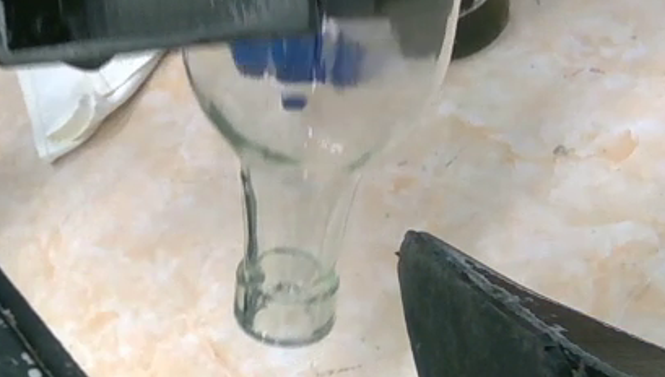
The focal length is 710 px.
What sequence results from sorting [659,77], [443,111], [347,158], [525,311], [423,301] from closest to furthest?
1. [525,311]
2. [423,301]
3. [347,158]
4. [659,77]
5. [443,111]

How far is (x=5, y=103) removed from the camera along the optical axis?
65.7 centimetres

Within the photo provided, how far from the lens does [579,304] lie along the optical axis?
1.153 feet

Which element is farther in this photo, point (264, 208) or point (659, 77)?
point (659, 77)

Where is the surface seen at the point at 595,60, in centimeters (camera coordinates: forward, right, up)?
(42.6, 14.7, 7.3)

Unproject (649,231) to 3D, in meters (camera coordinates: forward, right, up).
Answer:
(0.360, 0.146, -0.019)

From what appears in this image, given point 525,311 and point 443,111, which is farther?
point 443,111

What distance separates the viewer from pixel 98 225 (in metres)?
0.506

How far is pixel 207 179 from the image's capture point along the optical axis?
0.490 m

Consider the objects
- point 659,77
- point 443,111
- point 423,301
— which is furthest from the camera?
point 443,111

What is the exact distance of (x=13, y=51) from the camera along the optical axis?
156 millimetres

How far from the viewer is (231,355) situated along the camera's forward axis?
1.320ft

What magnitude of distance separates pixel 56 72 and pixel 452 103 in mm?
374

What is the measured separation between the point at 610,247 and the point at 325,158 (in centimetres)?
23.8

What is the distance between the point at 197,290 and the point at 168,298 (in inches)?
0.82

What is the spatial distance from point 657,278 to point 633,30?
156 mm

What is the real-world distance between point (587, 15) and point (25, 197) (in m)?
0.439

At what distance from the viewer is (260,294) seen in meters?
0.192

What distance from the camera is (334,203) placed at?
18.2cm

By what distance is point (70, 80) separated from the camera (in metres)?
0.600

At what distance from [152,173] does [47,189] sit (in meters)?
0.108

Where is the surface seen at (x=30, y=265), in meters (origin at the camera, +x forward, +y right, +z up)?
(0.509, -0.230, -0.060)

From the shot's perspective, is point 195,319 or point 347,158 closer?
point 347,158
